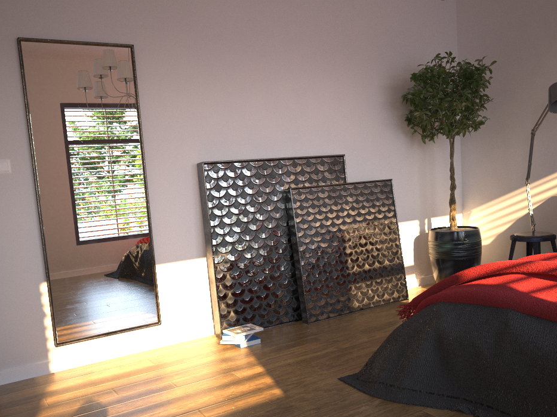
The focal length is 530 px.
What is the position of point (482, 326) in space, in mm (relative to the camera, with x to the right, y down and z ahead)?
(897, 517, 2308)

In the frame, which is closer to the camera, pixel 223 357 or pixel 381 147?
pixel 223 357

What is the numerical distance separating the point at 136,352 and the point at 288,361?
3.52 feet

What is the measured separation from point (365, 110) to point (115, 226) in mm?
2296

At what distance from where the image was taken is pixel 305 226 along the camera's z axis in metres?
3.97

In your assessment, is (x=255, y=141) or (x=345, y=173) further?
(x=345, y=173)

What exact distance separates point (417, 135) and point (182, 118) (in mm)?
2241

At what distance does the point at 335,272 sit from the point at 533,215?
1859 millimetres

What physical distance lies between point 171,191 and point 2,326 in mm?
1330

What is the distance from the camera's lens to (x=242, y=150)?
154 inches

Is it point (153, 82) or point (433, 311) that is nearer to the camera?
point (433, 311)

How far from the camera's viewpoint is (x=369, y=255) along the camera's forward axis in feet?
13.9

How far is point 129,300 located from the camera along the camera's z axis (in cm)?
346

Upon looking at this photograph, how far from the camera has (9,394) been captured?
9.52 ft

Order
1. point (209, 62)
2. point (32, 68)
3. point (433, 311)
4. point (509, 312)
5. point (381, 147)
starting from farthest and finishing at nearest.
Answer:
point (381, 147), point (209, 62), point (32, 68), point (433, 311), point (509, 312)

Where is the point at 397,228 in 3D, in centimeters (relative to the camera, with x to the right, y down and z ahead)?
(100, 17, 444)

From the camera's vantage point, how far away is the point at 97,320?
3.35 metres

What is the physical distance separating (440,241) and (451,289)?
1809 millimetres

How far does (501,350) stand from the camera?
7.18ft

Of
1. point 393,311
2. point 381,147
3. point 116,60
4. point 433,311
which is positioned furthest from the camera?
point 381,147

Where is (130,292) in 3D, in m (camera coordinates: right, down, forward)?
(-0.98, 0.56, 3.46)

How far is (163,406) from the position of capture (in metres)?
2.61

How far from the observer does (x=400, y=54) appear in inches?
185
